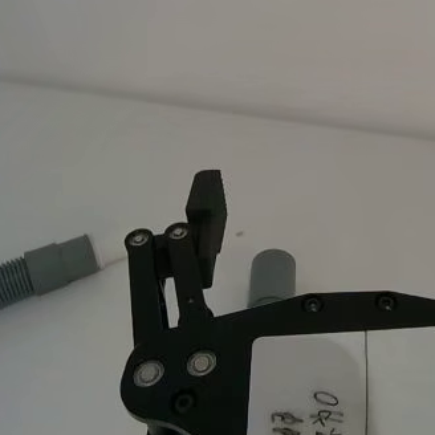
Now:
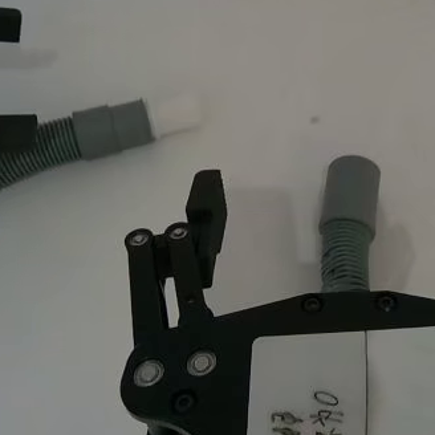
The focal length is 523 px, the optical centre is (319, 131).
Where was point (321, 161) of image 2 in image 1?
[250, 267]
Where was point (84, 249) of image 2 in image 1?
[38, 377]
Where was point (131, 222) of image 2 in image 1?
[83, 345]
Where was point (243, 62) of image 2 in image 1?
[174, 196]
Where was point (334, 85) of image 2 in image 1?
[255, 204]
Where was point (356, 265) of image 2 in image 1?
hidden
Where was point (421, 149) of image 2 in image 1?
[334, 245]
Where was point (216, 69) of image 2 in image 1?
[151, 205]
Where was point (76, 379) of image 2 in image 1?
out of view
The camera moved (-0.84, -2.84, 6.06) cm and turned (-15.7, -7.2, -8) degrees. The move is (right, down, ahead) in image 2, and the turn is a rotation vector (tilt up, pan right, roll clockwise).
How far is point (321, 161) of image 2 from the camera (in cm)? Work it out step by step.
Same point in image 1: (250, 267)
Lens distortion: small
With the camera's turn undone = (250, 267) rotated by (15.7, 7.2, 8) degrees = (310, 115)
Shift in y = 115 - 161 = -46 px
Pixels from centre = 115 - 131 = -16 px
Depth = (focal length × move down - pixels from centre × move ahead) / shift = (523 × (-2.84) - (-16) × 6.06) / (-46) = (-1485.32 - (-96.96)) / (-46) = -1388.36 / (-46) = 30.2 cm
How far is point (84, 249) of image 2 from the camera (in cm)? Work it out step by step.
Same point in image 1: (38, 377)
Lens distortion: small
With the camera's turn undone = (38, 377) rotated by (15.7, 7.2, 8) degrees = (117, 179)
Shift in y = 179 - 249 = -70 px
Pixels from centre = 179 - 131 = 48 px
Depth = (focal length × move down - pixels from centre × move ahead) / shift = (523 × (-2.84) - 48 × 6.06) / (-70) = (-1485.32 - 290.88) / (-70) = -1776.2 / (-70) = 25.4 cm
